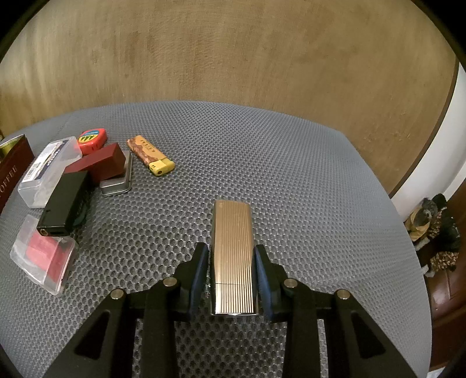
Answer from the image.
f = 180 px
Q: Planning a pinch grasp: is the ribbed gold metal lighter near (232, 285) narrower than the 69mm finger gap?
A: yes
Q: Looking at this photo, what's the depth of the dark red block near (105, 163)?
A: approximately 134mm
Q: If I'm looking through this camera, how far away is the ribbed gold metal lighter near (232, 285)?
A: approximately 101mm
Q: What is the true 3D distance from the ribbed gold metal lighter near (232, 285) to the dark red block near (105, 163)?
A: approximately 149mm
